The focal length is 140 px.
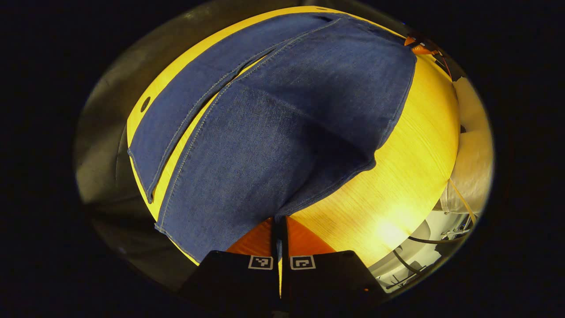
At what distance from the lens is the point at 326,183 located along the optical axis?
129 millimetres

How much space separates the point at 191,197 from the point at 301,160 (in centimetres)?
14.9

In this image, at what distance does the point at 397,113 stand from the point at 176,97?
346mm

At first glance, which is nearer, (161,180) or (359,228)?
(359,228)

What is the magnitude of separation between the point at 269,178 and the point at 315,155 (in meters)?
0.052

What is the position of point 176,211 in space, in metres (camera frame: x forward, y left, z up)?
(0.158, 0.161, -0.086)

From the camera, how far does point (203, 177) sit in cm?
15.1

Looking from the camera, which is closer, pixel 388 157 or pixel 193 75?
pixel 388 157

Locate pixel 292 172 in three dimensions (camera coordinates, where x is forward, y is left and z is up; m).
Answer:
(0.135, -0.011, -0.012)

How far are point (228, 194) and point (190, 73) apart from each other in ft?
0.909

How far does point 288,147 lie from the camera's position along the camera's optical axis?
0.137 meters

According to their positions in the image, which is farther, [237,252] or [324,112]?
[324,112]

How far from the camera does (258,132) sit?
14.3cm

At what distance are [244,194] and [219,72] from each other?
211 mm

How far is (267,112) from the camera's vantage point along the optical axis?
14.3 cm

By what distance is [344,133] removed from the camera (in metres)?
0.128

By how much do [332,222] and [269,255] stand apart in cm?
8.5

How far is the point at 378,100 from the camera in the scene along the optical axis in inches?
4.81

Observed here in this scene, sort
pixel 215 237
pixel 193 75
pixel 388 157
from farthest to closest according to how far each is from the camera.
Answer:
pixel 193 75 → pixel 215 237 → pixel 388 157

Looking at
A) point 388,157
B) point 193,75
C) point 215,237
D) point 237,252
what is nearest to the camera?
point 237,252

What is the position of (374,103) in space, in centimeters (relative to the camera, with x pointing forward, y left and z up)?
(12.3, -10.5, 7.6)

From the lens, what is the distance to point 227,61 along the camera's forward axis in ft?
0.548

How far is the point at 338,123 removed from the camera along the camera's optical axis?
130mm
